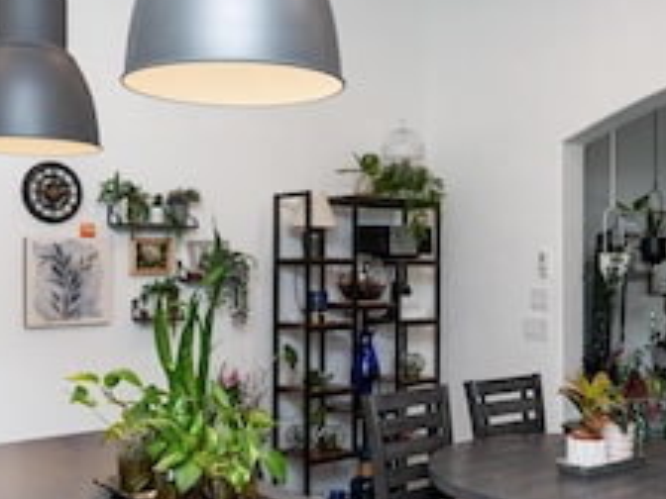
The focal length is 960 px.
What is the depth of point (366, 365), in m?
5.137
